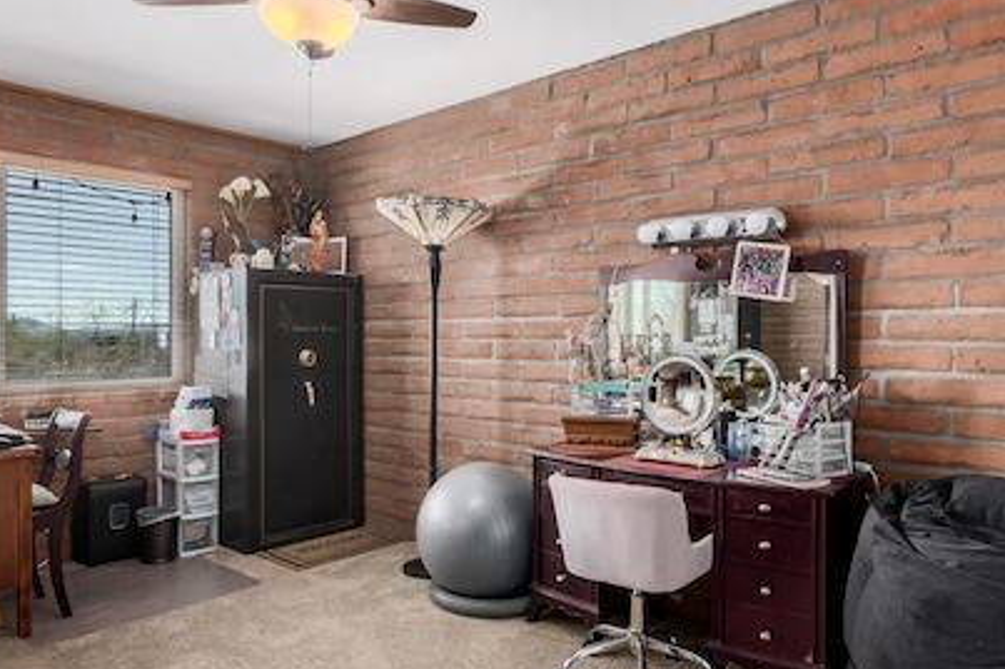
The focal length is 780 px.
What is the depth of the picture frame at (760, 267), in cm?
302.4
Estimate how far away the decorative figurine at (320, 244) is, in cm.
477.7
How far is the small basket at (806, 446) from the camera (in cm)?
264.1
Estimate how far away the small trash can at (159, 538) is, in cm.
416.8
